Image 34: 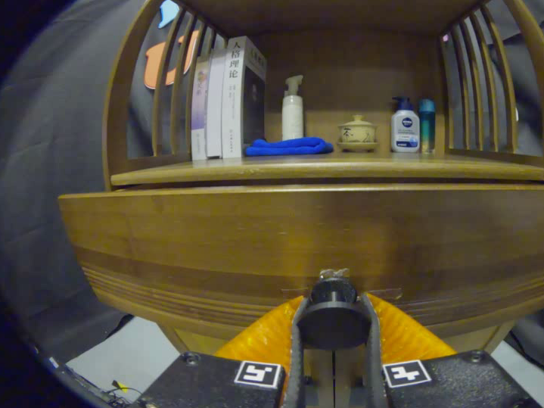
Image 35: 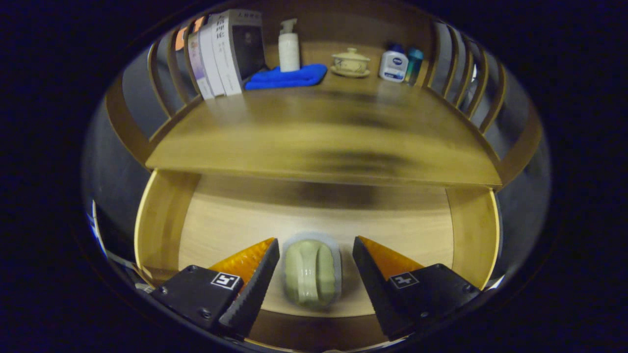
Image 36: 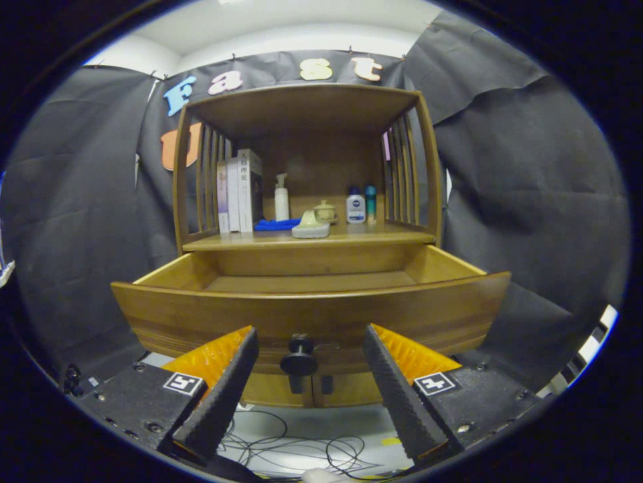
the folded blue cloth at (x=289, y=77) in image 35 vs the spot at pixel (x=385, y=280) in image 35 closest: the spot at pixel (x=385, y=280) in image 35
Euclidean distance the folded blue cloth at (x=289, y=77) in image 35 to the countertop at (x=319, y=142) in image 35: 18.9 cm
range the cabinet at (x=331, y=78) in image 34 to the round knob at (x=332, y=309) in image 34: 53.8 cm
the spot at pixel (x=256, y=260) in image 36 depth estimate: 47.9 cm
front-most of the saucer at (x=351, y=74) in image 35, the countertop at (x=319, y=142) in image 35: the countertop
